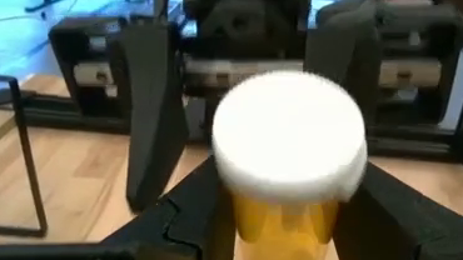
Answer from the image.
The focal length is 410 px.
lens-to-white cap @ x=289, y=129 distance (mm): 66
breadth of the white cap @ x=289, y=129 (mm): 24
